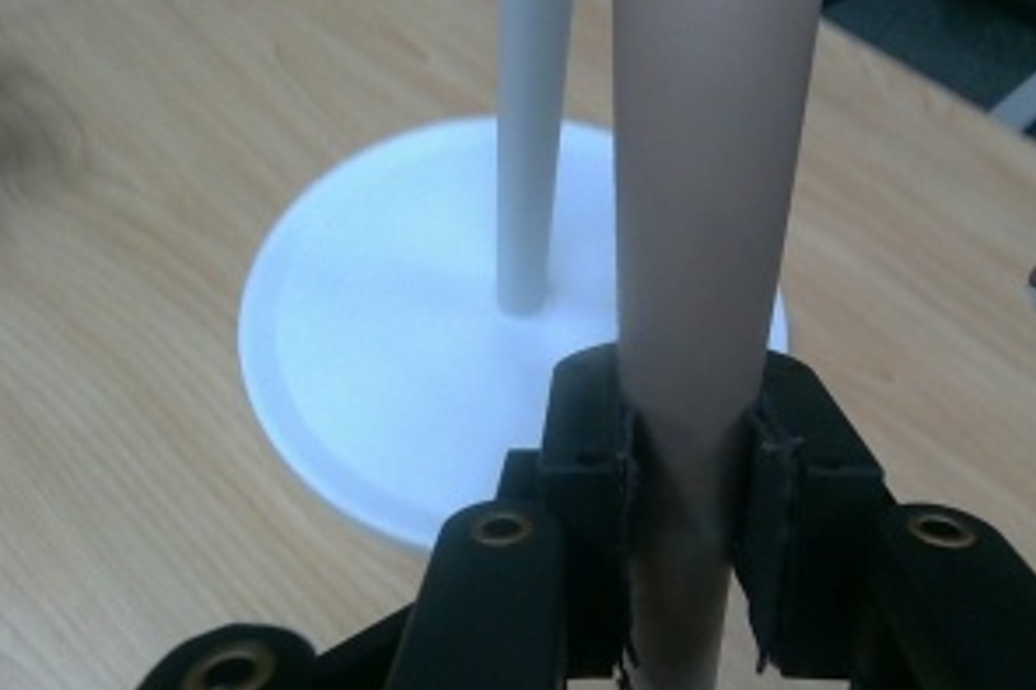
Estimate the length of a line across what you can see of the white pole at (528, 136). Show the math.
True span ≈ 1.8 cm
Edges: (497, 135), (557, 137)
Span in the image = sqrt((557 - 497)^2 + (137 - 135)^2) = 60 px
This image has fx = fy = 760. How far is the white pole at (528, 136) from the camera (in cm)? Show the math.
Depth = focal length * true span / span in the image = 760 * 1.8 / 60 = 22.8 cm
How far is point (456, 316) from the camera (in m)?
0.292
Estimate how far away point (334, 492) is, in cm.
24.7
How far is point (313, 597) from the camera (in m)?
0.240
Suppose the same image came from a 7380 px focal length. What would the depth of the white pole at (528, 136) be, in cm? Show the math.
Depth = focal length * true span / span in the image = 7380 * 1.8 / 60 = 221.4 cm
